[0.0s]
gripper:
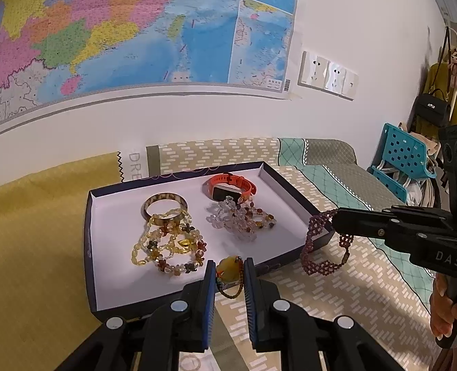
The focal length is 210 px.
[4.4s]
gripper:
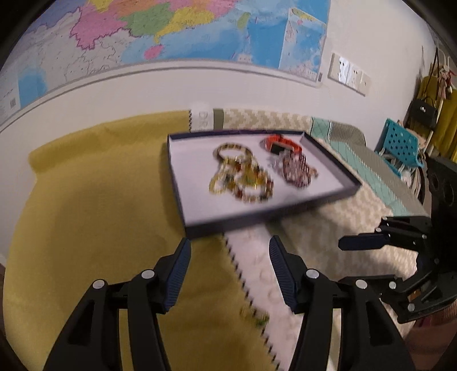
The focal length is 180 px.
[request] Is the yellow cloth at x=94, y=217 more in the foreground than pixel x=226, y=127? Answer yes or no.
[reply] Yes.
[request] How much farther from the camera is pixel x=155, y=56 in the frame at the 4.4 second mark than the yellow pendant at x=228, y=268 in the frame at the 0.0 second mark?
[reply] 11.0 cm.
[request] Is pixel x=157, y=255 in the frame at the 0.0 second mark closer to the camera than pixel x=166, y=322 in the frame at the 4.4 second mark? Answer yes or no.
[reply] No.
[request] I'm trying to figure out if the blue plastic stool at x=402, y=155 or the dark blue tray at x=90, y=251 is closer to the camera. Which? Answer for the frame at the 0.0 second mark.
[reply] The dark blue tray.
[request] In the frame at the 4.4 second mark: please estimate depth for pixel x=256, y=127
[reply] 39.2 cm.
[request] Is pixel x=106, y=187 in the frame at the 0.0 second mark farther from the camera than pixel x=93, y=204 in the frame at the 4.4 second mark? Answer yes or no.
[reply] Yes.
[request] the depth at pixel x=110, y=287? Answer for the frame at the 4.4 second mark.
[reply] 6.3 cm.
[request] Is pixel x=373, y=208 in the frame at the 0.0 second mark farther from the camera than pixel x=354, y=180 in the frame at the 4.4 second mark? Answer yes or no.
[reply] Yes.
